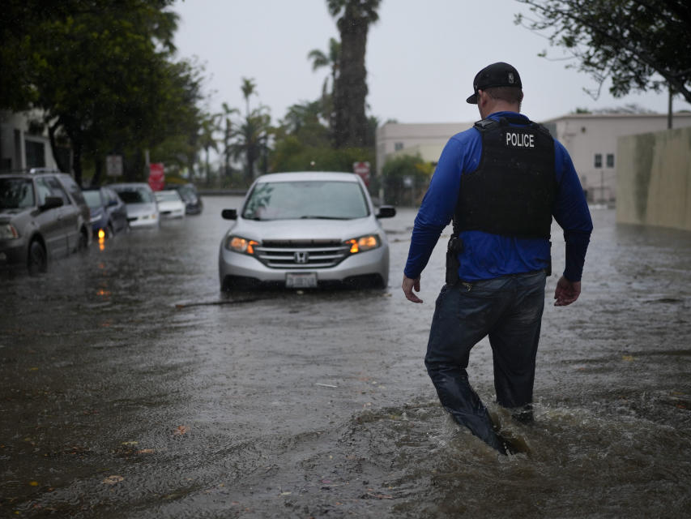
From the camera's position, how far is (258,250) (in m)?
11.8

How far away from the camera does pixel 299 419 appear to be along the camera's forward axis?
573 centimetres

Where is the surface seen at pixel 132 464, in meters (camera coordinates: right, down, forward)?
(-1.08, 1.03, 4.85)

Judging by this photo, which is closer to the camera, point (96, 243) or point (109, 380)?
point (109, 380)

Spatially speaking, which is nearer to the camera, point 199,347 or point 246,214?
point 199,347

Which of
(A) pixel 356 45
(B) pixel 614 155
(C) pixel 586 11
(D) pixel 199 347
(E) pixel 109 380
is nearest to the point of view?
(E) pixel 109 380

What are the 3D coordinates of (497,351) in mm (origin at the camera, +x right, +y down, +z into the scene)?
(783, 473, 4932)

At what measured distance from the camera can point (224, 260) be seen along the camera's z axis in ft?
39.2

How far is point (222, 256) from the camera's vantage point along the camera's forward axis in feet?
39.5

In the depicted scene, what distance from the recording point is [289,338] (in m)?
8.79

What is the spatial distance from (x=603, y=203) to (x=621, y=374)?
48037mm

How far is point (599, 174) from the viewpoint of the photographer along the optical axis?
5808cm

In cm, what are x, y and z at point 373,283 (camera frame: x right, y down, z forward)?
(36, 30, 1221)

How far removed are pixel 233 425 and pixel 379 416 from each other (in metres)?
0.86

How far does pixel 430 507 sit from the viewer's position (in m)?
4.12

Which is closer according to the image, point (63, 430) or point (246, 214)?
point (63, 430)

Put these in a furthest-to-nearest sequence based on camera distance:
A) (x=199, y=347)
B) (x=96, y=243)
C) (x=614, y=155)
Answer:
(x=614, y=155), (x=96, y=243), (x=199, y=347)

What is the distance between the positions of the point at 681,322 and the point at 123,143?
29280 millimetres

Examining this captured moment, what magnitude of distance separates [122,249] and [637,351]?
15.6 m

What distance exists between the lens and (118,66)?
102 ft

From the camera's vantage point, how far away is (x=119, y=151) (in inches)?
1647

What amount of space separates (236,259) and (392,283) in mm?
2437

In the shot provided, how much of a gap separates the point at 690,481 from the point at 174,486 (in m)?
2.38
